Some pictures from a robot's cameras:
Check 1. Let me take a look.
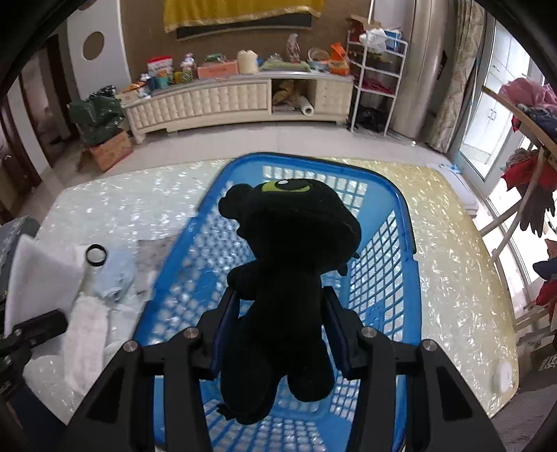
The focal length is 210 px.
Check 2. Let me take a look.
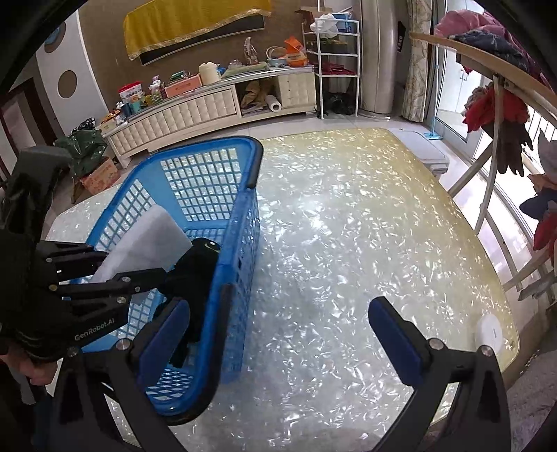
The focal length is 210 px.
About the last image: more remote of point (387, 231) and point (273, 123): Point (273, 123)
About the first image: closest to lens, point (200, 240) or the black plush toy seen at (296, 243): The black plush toy seen at (296, 243)
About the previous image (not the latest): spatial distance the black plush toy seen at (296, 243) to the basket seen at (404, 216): 109 millimetres
